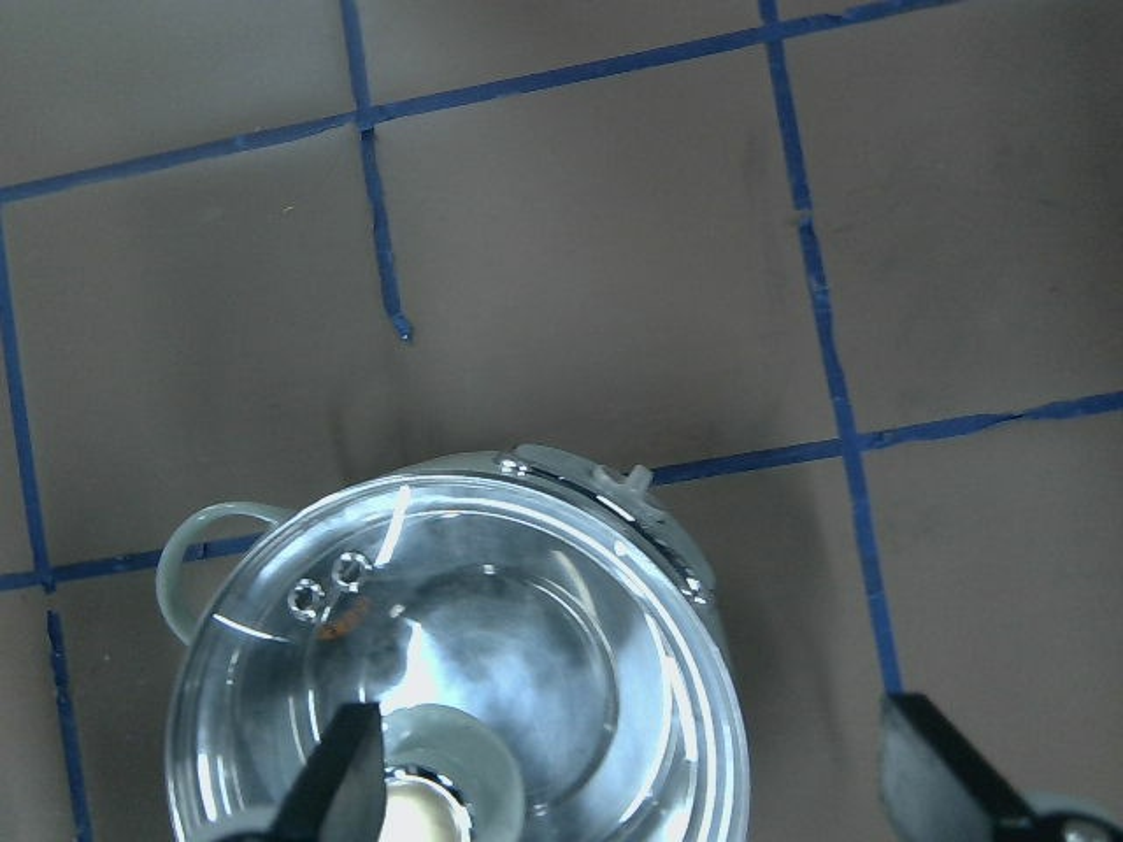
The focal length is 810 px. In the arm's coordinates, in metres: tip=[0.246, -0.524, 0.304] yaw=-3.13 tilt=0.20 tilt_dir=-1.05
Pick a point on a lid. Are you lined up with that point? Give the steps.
Lid: at (488, 600)
Going straight down, the gripper lands at: (640, 596)
Gap right in the picture ≈ -0.080 m
Gap up in the picture ≈ -0.014 m
Picture right, in the arm's axes = (cos(yaw), sin(yaw)) = (cos(-3.13), sin(-3.13)) = (-1.000, -0.012)
Picture up, in the arm's axes = (-sin(yaw), cos(yaw)) = (0.012, -1.000)
Move = gap right × picture right + gap up × picture up = -0.080 × (-1.000, -0.012) + (-0.014) × (0.012, -1.000) = (0.080, 0.015) m
New position = tip + move = (0.246, -0.524) + (0.080, 0.015) = (0.326, -0.509) m
Length of the move = √(0.080² + 0.015²) = 0.081 m
Lined up (within 0.02 m)? 0.081 ≥ 0.02, so no
